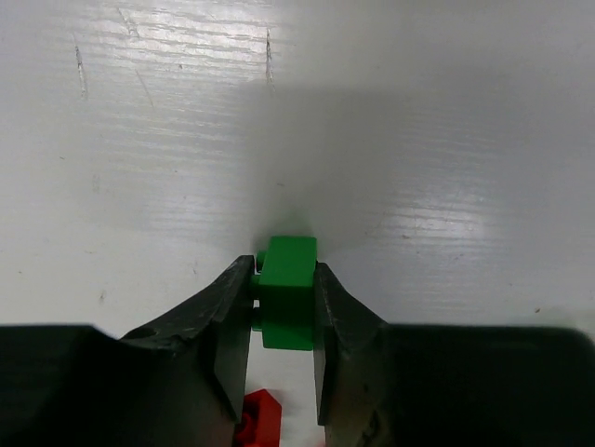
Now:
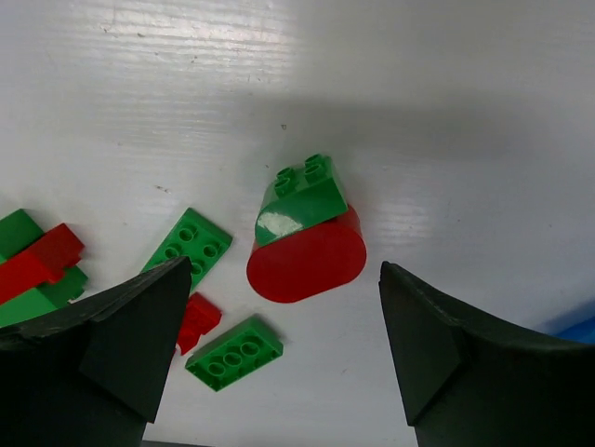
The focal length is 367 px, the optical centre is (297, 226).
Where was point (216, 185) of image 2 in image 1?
hidden
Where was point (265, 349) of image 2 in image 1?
out of view
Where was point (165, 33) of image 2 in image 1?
[434, 235]
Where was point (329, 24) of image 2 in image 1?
out of view
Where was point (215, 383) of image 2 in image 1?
out of view
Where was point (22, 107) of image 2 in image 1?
hidden
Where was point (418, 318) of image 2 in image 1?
on the gripper
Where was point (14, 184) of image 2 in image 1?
hidden
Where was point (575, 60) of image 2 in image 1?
out of view
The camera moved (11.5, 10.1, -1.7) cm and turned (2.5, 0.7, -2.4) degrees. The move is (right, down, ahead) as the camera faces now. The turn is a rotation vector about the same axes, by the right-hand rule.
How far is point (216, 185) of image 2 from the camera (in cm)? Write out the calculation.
Match in image 1: hidden, so can't triangulate
Estimated depth: about 20.1 cm
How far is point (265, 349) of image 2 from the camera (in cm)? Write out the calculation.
Match in image 1: out of view, so can't triangulate
Estimated depth: about 24.9 cm
